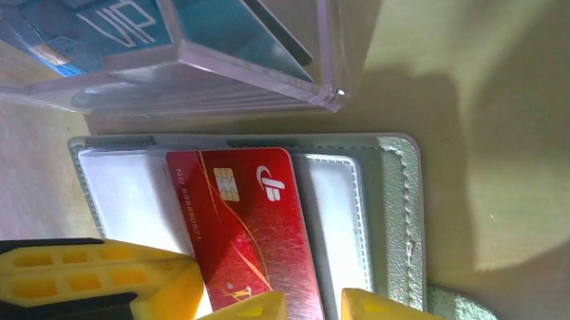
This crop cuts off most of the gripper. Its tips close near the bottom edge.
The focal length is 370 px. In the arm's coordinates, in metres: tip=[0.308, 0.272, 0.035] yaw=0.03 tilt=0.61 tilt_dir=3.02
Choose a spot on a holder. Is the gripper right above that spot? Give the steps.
Holder: pixel (389, 220)
Spot straight below the gripper: (343, 276)
Error right in the image: about 0.012 m
Error up in the image: about 0.021 m
Image right, in the arm's axes = (cos(yaw), sin(yaw)) = (cos(0.03), sin(0.03)) = (1.000, 0.030)
Image up, in the arm's axes = (-sin(yaw), cos(yaw)) = (-0.030, 1.000)
Move = error right * image right + error up * image up = 0.012 * (1.000, 0.030) + 0.021 * (-0.030, 1.000) = (0.011, 0.021) m
New position = tip + move = (0.308, 0.272) + (0.011, 0.021) = (0.319, 0.293) m
Length of the move = sqrt(0.011^2 + 0.021^2) = 0.024 m
Lined up (within 0.02 m)? 0.024 >= 0.02, so no
